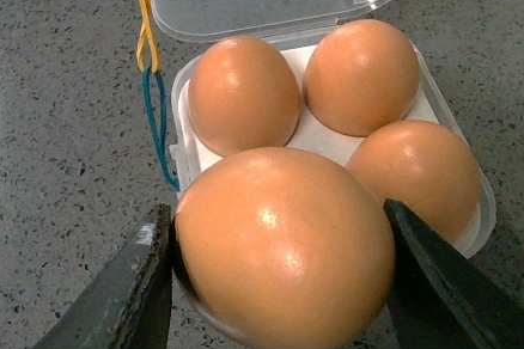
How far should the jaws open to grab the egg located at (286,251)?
4.1 cm
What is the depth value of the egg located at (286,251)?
8.1 cm
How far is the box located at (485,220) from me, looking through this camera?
15.0 cm
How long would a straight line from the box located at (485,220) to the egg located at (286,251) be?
10.0 cm
